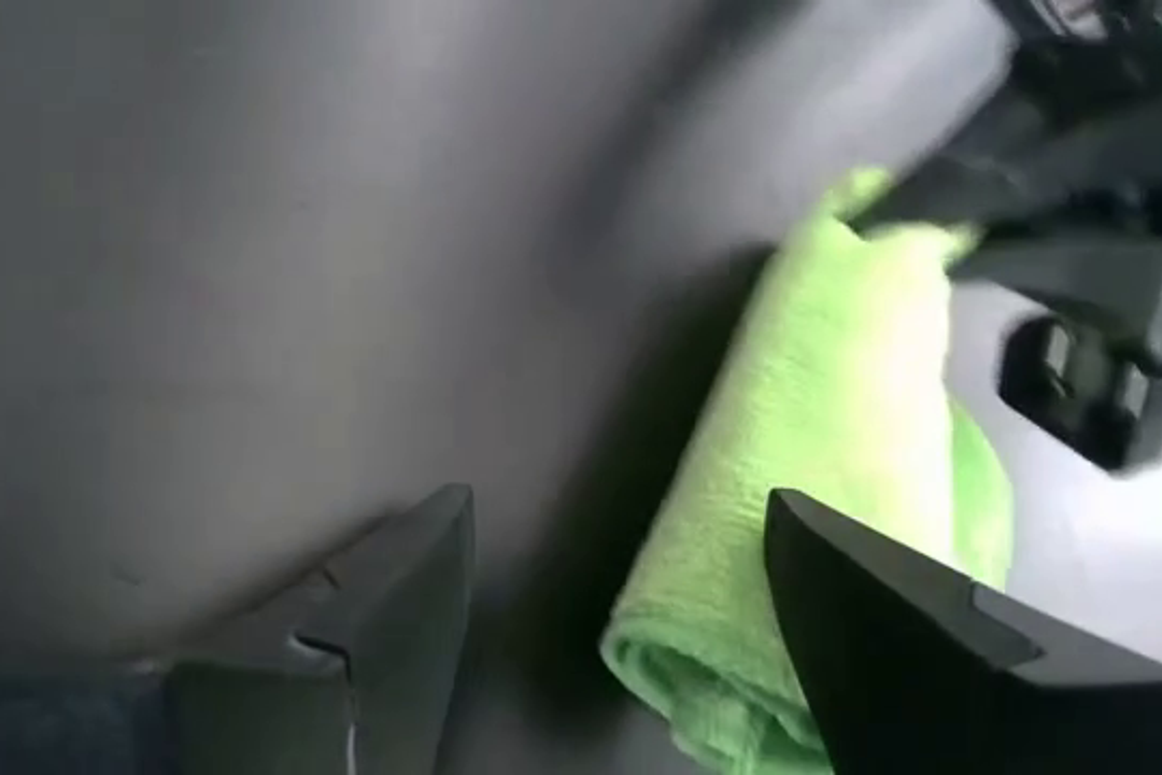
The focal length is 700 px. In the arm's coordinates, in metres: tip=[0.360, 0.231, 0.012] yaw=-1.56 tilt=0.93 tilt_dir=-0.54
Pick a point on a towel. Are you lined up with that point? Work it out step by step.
Towel: pixel (827, 431)
Where the gripper would land if it went straight down: (529, 536)
Error right in the image ~ 0.041 m
Error up in the image ~ 0.019 m
Image right, in the arm's axes = (cos(yaw), sin(yaw)) = (cos(-1.56), sin(-1.56)) = (0.011, -1.000)
Image up, in the arm's axes = (-sin(yaw), cos(yaw)) = (1.000, 0.011)
Move = error right * image right + error up * image up = 0.041 * (0.011, -1.000) + 0.019 * (1.000, 0.011) = (0.019, -0.041) m
Target = tip + move = (0.360, 0.231) + (0.019, -0.041) = (0.379, 0.190) m
Length of the move = sqrt(0.019**2 + (-0.041)**2) = 0.045 m
Lined up (within 0.02 m)? 0.045 >= 0.02, so no
